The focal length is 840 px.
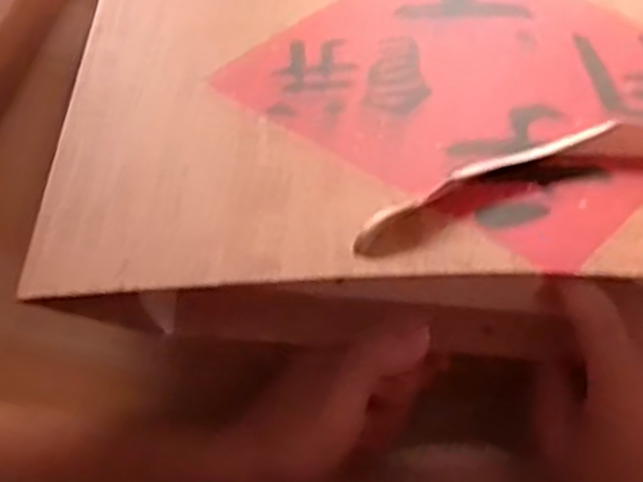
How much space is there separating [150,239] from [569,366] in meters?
0.216

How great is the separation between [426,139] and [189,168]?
0.127 meters

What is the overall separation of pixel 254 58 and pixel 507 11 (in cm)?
17.2

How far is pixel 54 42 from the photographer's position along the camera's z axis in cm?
61.2

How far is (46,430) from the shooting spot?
436 mm

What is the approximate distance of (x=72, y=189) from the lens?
0.435 meters

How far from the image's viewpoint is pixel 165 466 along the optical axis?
45.4 centimetres

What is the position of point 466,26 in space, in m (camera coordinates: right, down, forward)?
(0.091, -0.138, 0.534)

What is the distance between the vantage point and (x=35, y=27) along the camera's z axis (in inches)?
23.08

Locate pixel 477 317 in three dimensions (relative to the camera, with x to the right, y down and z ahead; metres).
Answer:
(0.076, 0.037, 0.432)

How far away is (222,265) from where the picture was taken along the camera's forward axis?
390 mm

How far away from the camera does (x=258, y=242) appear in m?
0.400

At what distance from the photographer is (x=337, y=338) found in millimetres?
417

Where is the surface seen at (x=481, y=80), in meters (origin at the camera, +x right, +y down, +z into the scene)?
(0.091, -0.094, 0.491)

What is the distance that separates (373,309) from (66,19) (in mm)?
360

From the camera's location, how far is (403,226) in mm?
408

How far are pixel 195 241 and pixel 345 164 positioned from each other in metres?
0.090
